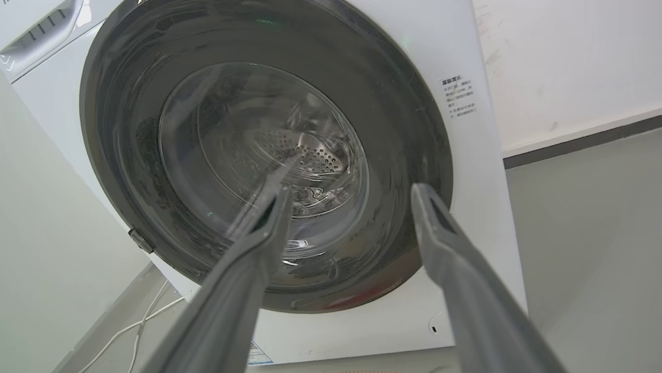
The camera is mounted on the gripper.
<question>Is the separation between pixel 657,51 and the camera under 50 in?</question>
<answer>yes</answer>
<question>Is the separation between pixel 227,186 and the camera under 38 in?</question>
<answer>yes</answer>
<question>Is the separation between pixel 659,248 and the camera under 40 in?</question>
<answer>yes</answer>
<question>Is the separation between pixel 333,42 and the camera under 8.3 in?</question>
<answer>no</answer>
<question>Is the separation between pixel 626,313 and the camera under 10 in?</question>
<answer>no</answer>
